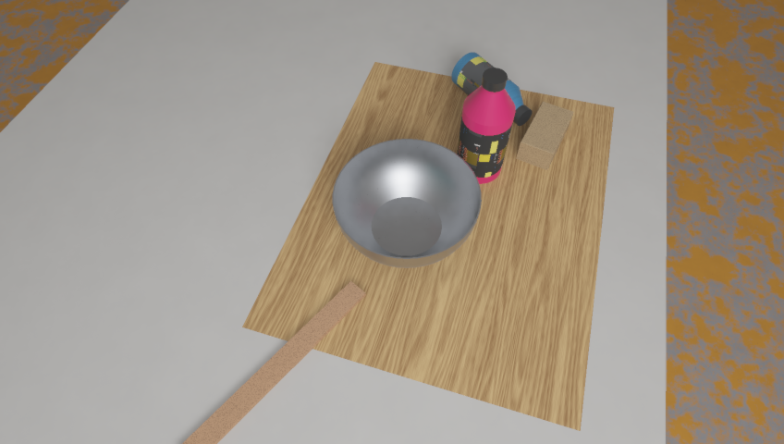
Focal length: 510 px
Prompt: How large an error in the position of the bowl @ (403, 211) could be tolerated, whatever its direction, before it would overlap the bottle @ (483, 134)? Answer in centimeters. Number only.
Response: 2.7

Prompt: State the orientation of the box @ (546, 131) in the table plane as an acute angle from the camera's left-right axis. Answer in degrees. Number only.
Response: 61

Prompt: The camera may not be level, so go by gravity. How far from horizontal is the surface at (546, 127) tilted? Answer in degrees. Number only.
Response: 0

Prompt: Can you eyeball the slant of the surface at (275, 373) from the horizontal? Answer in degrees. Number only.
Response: 1

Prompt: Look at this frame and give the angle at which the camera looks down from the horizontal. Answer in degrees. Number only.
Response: 56

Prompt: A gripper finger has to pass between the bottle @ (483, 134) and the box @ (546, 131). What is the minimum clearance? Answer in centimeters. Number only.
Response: 2.5

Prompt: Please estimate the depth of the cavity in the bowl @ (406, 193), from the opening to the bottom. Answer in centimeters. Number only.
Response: 7.2

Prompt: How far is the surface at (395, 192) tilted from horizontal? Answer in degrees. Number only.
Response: 35

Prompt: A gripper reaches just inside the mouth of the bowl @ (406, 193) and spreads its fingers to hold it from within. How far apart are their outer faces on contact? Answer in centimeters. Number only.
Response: 18.5

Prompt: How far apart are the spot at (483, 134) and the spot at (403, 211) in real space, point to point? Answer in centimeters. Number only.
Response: 15.3

